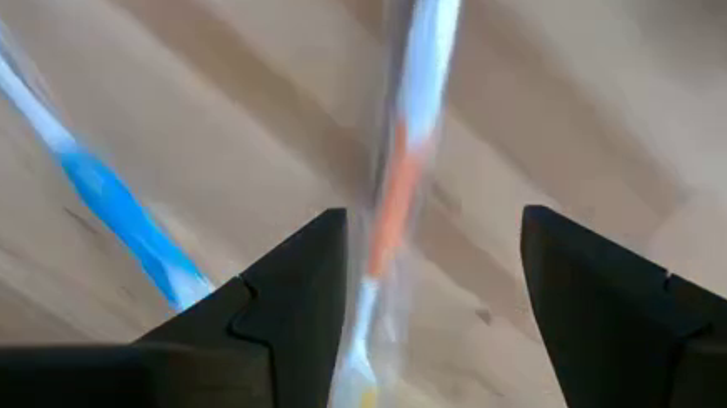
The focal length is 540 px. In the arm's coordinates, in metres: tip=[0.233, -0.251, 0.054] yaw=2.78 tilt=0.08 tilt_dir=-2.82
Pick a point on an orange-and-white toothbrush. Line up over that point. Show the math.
Orange-and-white toothbrush: pixel (412, 119)
Going straight down, the gripper lands at: (412, 126)
Offset right in the picture ≈ 0.000 m
Offset up in the picture ≈ 0.003 m
Picture right, in the arm's axes = (cos(yaw), sin(yaw)) = (cos(2.78), sin(2.78)) = (-0.935, 0.354)
Picture up, in the arm's axes = (-sin(yaw), cos(yaw)) = (-0.354, -0.935)
Move = offset right × picture right + offset up × picture up = 0.000 × (-0.935, 0.354) + 0.003 × (-0.354, -0.935) = (-0.001, -0.003) m
New position = tip + move = (0.233, -0.251) + (-0.001, -0.003) = (0.232, -0.254) m
Length of the move = √((-0.001)² + (-0.003)²) = 0.003 m
Lined up before moving (within 0.02 m)? 0.003 < 0.02, so yes
